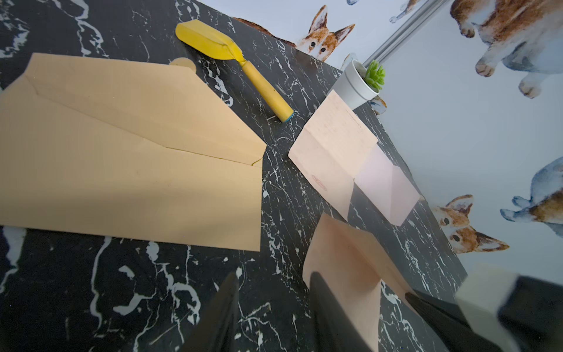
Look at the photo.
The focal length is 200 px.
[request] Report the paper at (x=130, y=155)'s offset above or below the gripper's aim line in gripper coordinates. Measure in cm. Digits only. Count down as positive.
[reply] -2.1
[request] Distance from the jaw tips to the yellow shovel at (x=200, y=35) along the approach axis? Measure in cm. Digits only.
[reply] 25.8
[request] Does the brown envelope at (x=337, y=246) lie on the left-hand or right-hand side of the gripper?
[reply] right
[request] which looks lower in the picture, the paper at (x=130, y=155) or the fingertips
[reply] the fingertips
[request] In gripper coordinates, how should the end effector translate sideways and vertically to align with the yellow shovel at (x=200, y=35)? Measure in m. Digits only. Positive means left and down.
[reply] [+0.103, -0.122]
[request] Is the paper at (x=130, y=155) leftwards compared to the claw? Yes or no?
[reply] yes
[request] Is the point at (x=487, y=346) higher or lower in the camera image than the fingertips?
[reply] lower
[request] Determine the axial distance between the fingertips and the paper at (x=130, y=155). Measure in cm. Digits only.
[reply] 9.9
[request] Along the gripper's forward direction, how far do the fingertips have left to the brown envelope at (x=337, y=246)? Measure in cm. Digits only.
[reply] 13.6
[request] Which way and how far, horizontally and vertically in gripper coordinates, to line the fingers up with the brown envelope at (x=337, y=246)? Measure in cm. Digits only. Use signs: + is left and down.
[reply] [-8.5, +12.0]
